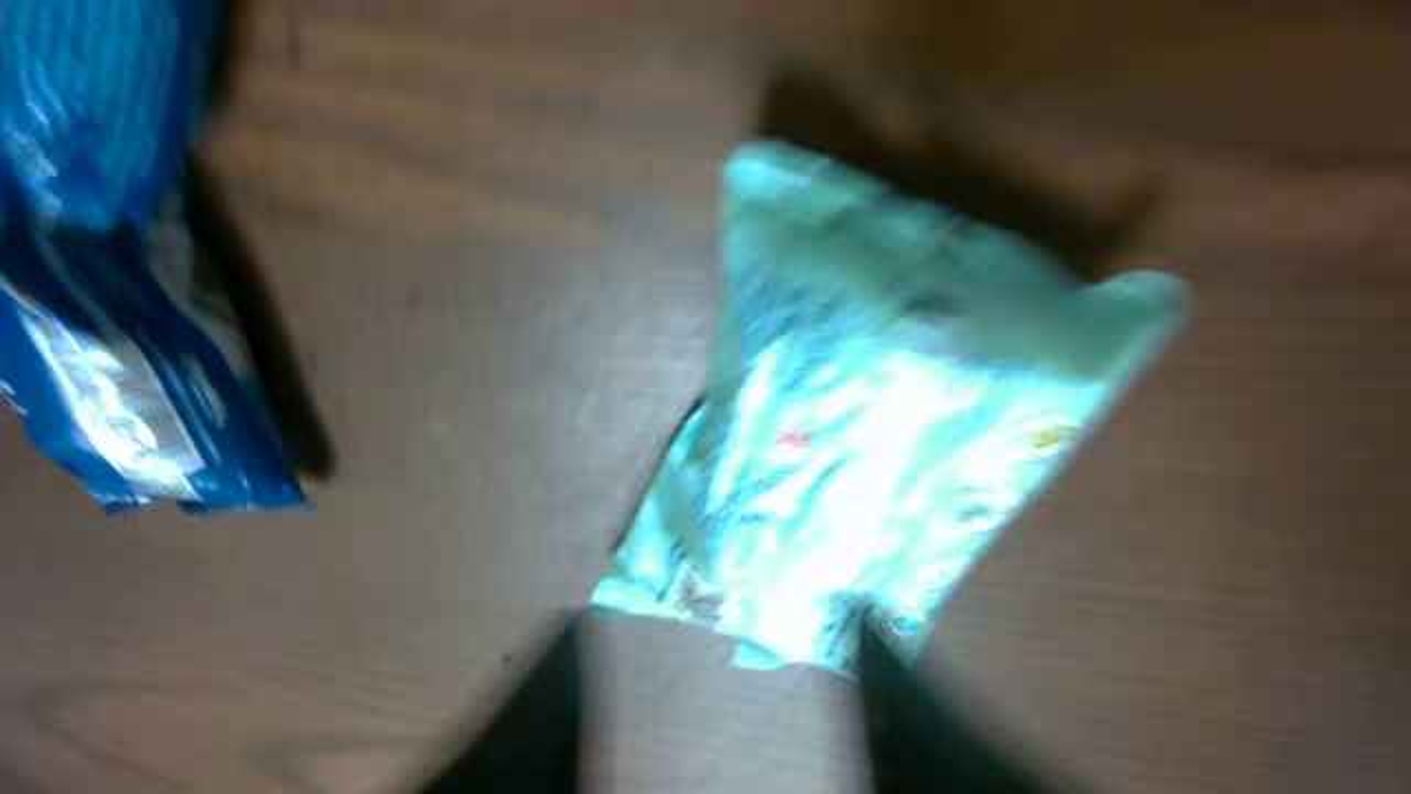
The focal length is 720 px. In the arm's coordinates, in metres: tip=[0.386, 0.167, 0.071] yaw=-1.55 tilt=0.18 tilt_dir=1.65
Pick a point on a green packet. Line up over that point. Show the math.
Green packet: pixel (922, 365)
Spot straight below the gripper: (742, 481)
Offset right in the image ≈ 0.029 m
Offset up in the image ≈ 0.027 m
Image right, in the arm's axes = (cos(yaw), sin(yaw)) = (cos(-1.55), sin(-1.55)) = (0.021, -1.000)
Image up, in the arm's axes = (-sin(yaw), cos(yaw)) = (1.000, 0.021)
Move = offset right * image right + offset up * image up = 0.029 * (0.021, -1.000) + 0.027 * (1.000, 0.021) = (0.028, -0.028) m
Goal = tip + move = (0.386, 0.167) + (0.028, -0.028) = (0.414, 0.139) m
Distance to move = sqrt(0.028^2 + (-0.028)^2) = 0.040 m
Lined up to begin with (within 0.02 m)? 0.040 >= 0.02, so no
